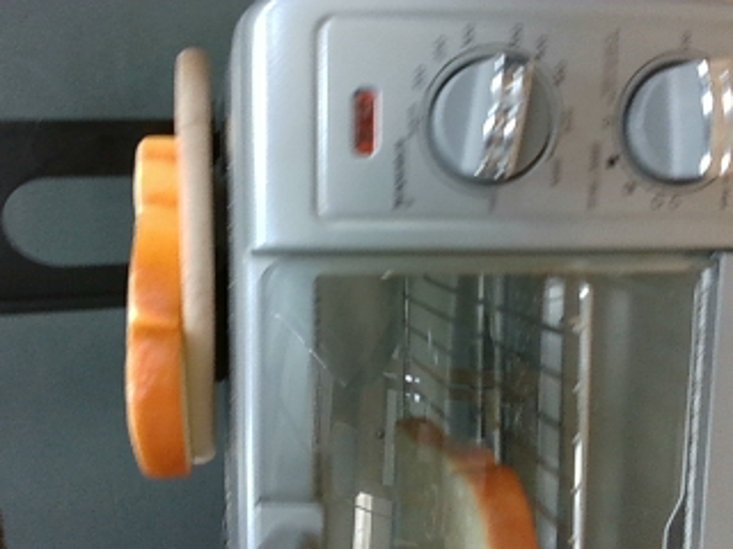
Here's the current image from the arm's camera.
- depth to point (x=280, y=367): 23.1 cm
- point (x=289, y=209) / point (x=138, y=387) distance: 10.4 cm
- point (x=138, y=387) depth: 27.1 cm
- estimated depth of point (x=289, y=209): 22.0 cm
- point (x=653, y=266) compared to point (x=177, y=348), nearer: point (x=653, y=266)
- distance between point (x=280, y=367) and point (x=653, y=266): 12.8 cm
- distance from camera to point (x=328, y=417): 23.9 cm
